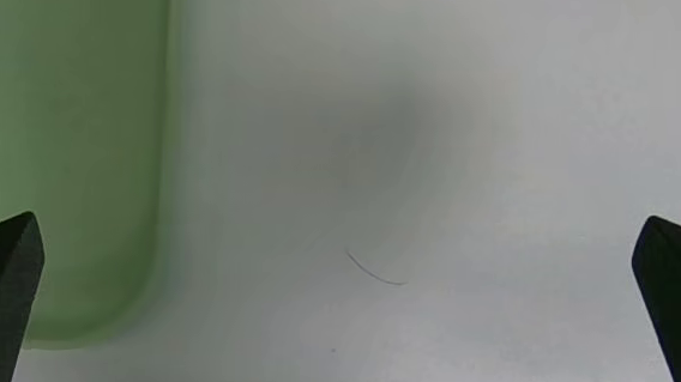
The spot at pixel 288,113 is 0.0 inches above the table.
